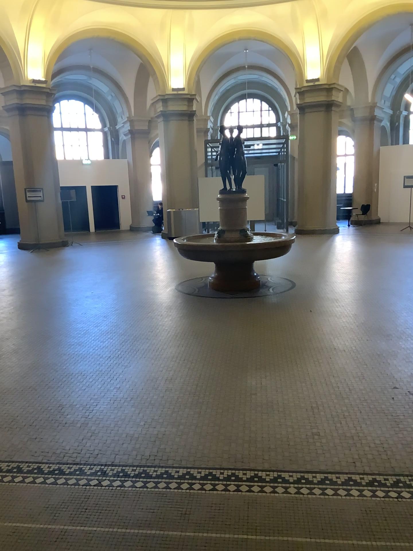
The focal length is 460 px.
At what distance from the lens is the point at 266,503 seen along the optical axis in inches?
88.5

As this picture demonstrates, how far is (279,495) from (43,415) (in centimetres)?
179

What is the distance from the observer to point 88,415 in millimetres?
3209

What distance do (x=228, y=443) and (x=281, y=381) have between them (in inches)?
40.4

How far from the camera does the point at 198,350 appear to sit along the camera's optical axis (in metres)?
4.43

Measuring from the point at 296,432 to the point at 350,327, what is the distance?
7.55ft

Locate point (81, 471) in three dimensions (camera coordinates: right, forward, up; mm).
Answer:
(-693, 2555, -1130)

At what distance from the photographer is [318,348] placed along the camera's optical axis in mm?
4363

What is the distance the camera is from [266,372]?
12.7ft

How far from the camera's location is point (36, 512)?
2.23 metres

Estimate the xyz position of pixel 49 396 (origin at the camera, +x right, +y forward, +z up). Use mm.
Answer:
(-1210, 3539, -981)

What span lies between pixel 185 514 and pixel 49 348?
2834 mm

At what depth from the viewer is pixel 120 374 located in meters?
3.91

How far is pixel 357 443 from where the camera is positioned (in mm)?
2734

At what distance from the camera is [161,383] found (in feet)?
12.2

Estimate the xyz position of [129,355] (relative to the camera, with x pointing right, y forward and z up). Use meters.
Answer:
(-0.73, 4.36, -0.82)

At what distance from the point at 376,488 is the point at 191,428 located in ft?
3.84
